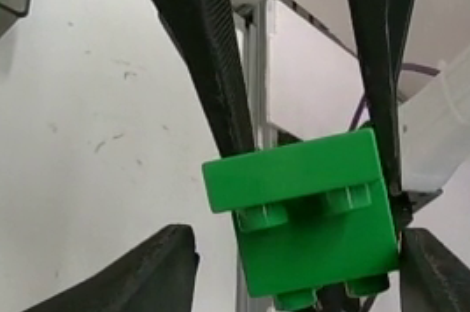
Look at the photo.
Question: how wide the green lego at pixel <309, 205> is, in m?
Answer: 0.030

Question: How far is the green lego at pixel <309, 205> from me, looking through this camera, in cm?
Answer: 13.3

